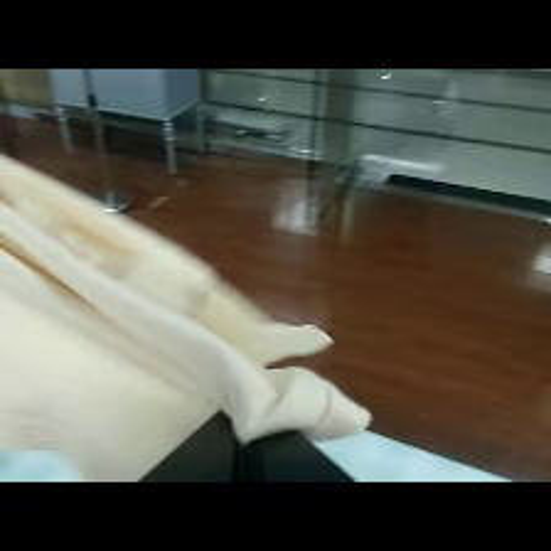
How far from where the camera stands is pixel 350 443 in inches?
34.18

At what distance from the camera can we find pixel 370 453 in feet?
2.80

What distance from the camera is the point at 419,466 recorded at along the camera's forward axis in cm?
83.4

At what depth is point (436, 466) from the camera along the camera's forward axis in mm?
833

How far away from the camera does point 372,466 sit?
836 mm
